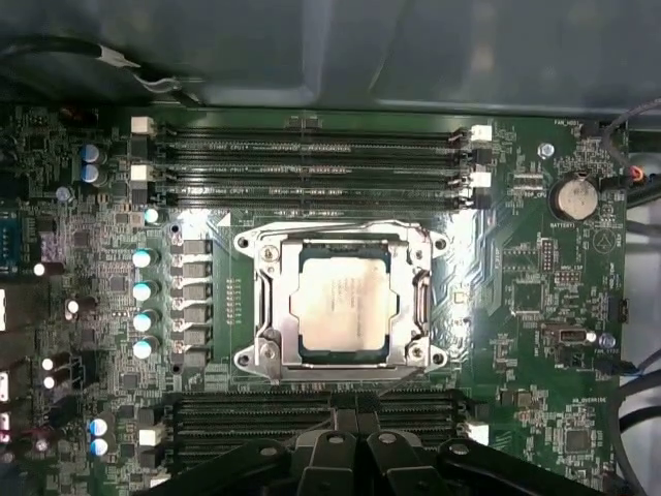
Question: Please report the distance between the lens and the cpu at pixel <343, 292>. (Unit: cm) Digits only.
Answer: 19.0

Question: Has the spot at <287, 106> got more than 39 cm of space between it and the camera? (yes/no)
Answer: No

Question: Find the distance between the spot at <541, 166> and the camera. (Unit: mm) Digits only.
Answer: 202

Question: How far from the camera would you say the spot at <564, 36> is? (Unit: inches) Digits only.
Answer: 5.0

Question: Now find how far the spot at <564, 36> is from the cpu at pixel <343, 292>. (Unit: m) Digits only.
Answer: 0.127

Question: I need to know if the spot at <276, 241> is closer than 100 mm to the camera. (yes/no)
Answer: No

